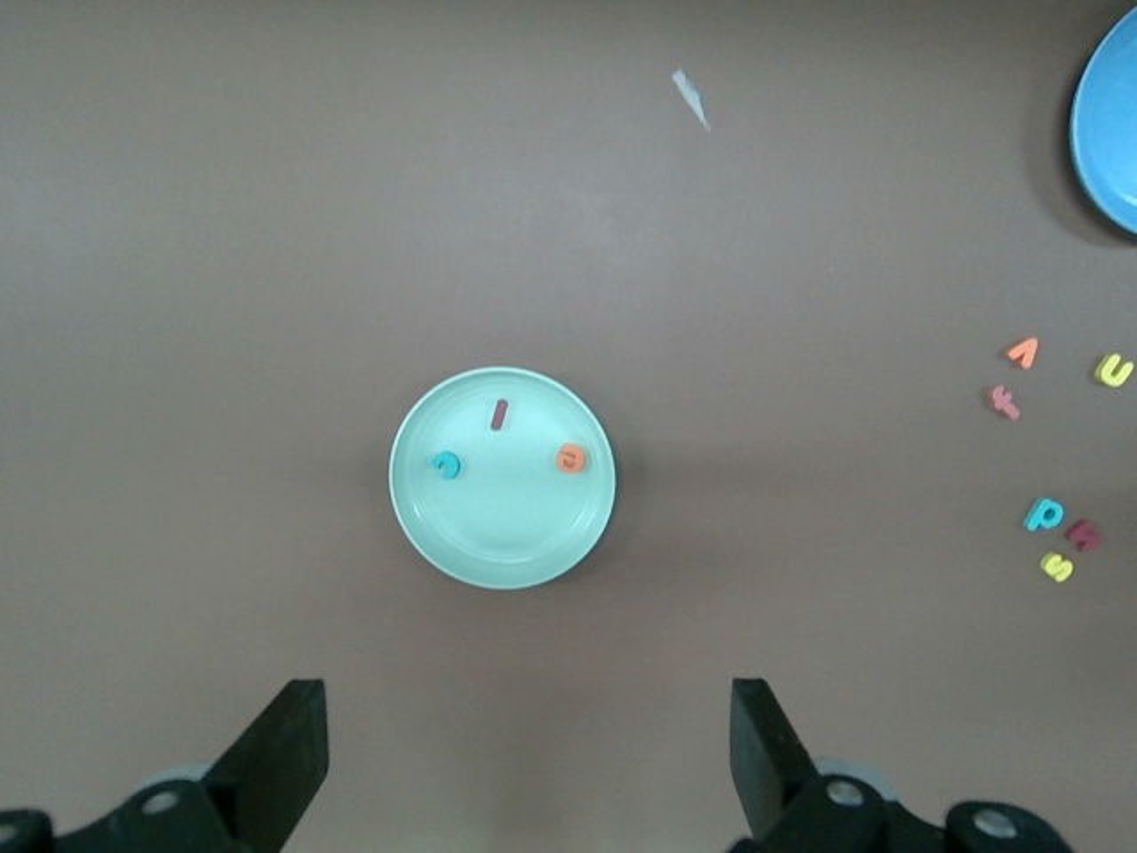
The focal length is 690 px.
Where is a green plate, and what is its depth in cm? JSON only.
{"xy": [514, 534], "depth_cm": 62.6}
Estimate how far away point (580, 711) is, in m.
0.664
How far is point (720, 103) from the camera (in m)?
0.563
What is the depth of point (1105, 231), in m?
0.576
